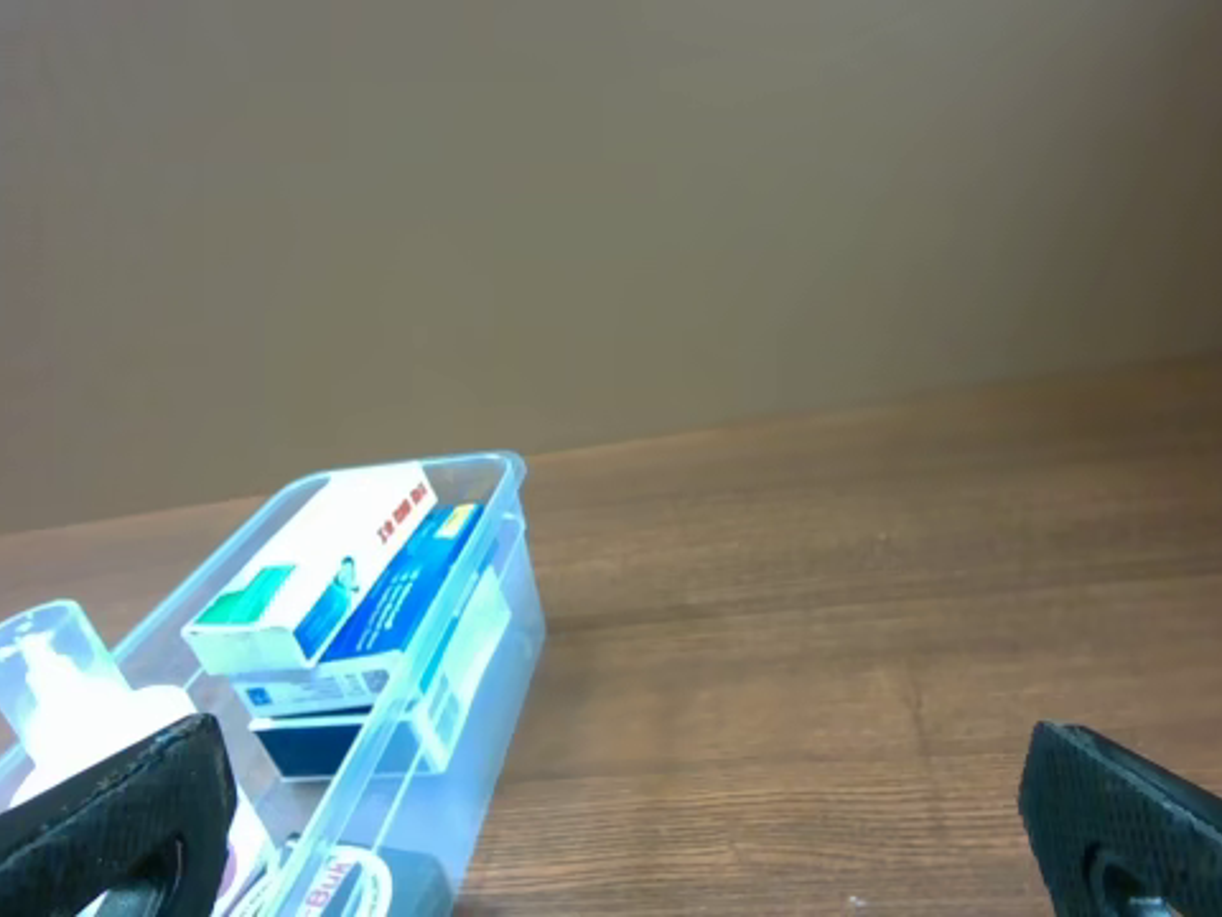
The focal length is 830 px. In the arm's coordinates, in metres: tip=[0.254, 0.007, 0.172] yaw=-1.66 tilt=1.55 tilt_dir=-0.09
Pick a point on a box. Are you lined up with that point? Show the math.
Box: at (268, 622)
Going straight down, the gripper lands: below the image
Offset right in the image ≈ -0.159 m
Offset up in the image ≈ 0.178 m
Image right, in the arm's axes = (cos(yaw), sin(yaw)) = (cos(-1.66), sin(-1.66)) = (-0.089, -0.996)
Image up, in the arm's axes = (-sin(yaw), cos(yaw)) = (0.996, -0.089)
Move = offset right · image right + offset up · image up = -0.159 · (-0.089, -0.996) + 0.178 · (0.996, -0.089) = (0.191, 0.143) m
Target = tip + move = (0.254, 0.007) + (0.191, 0.143) = (0.445, 0.150) m
Length of the move = √(0.191² + 0.143²) = 0.239 m
Lined up (within 0.02 m)? 0.239 ≥ 0.02, so no
